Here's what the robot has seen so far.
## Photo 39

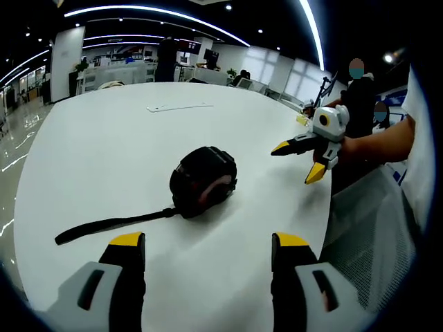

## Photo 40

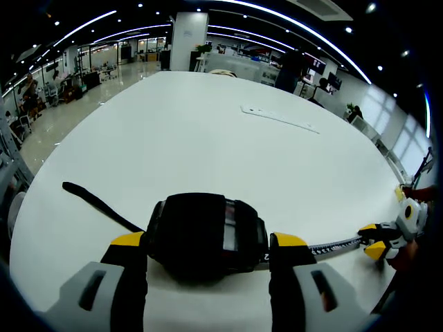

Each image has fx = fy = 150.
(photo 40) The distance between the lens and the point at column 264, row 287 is 4.2 inches.
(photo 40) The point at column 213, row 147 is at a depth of 9.8 inches.
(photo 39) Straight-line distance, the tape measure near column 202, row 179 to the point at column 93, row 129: 14.3 inches.
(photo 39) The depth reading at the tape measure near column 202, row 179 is 6.0 inches.
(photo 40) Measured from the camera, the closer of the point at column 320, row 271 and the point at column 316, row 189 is the point at column 320, row 271.
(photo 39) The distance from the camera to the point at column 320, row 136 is 10.5 inches.
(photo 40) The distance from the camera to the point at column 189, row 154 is 8.9 inches.
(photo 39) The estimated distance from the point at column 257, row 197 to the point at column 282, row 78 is 234.3 inches.
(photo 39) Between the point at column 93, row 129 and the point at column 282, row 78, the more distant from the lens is the point at column 282, row 78.
